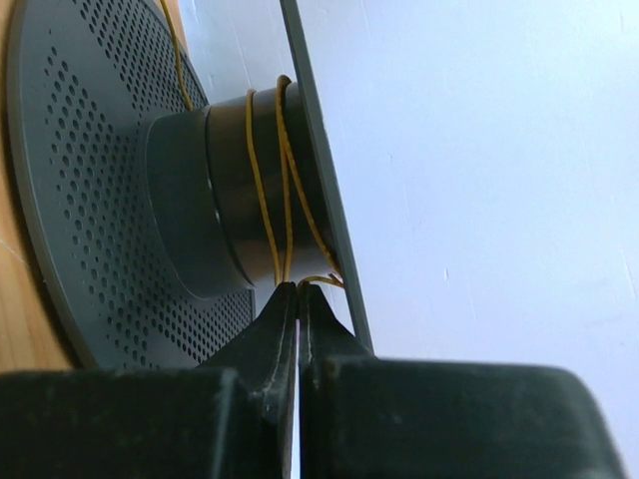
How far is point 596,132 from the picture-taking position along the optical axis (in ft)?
0.901

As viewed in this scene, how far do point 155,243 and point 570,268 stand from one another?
254 millimetres

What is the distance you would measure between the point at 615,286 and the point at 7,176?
322mm

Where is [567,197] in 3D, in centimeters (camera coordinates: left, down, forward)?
(-15.6, -2.7, 27.8)

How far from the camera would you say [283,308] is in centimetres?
11.0

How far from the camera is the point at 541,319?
0.931 ft

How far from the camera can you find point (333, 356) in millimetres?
81

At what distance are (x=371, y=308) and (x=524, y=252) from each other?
0.104 meters

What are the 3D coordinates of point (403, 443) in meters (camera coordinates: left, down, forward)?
(-0.006, 0.014, 0.031)

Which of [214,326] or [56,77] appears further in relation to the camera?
[214,326]

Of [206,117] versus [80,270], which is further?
[206,117]

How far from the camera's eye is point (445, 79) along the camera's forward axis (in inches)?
10.87

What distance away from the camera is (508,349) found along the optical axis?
0.286m

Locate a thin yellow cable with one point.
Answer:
[286, 191]

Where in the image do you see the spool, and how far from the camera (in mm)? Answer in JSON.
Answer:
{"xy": [95, 200], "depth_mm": 121}

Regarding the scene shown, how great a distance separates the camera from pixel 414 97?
0.277m

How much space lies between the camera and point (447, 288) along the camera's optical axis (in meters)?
0.285

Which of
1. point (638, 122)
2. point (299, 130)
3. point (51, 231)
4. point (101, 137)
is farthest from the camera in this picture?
point (638, 122)

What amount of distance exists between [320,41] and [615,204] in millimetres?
213
